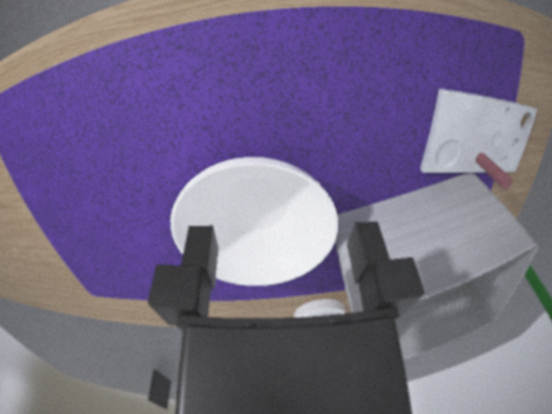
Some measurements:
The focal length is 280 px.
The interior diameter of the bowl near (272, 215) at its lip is 15.8cm.
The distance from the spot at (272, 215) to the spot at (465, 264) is 21.1cm.
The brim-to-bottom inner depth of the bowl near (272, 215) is 4.8cm.
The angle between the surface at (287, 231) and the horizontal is 33 deg.
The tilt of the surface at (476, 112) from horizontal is 0 deg.
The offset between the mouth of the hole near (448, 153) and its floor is 0.4cm.
